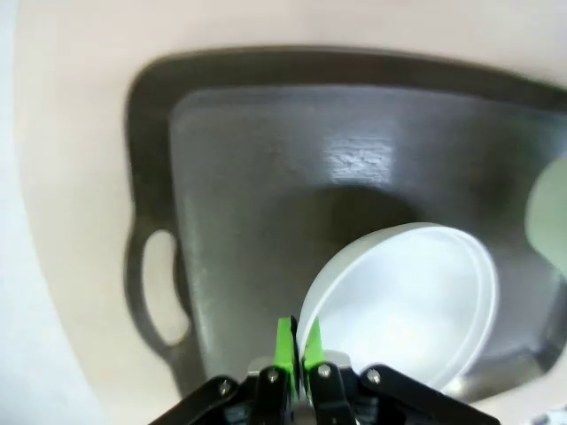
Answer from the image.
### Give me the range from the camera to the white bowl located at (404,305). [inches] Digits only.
6.6

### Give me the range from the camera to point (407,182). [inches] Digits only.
7.7

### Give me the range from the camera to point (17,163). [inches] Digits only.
6.4

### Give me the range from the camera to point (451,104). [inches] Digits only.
7.1

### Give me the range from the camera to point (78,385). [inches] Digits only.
8.9

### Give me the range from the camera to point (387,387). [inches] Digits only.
3.4

